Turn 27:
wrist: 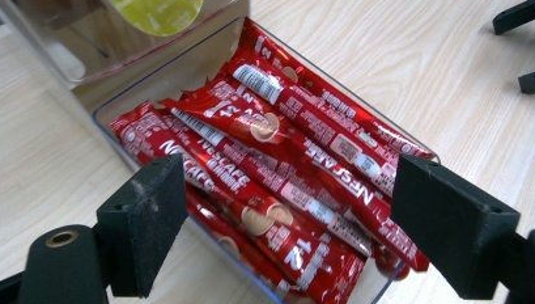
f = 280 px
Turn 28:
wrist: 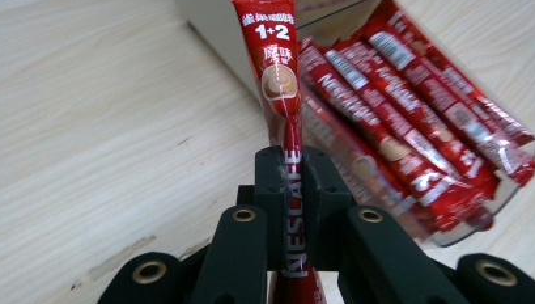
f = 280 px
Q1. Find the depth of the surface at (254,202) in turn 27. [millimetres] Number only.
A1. 148

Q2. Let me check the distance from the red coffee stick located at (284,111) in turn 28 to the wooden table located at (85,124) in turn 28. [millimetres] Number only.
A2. 205

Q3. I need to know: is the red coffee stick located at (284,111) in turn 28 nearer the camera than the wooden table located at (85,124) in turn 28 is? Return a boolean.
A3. True

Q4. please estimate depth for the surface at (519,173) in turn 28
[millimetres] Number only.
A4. 180

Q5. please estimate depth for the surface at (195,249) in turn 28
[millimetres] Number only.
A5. 194

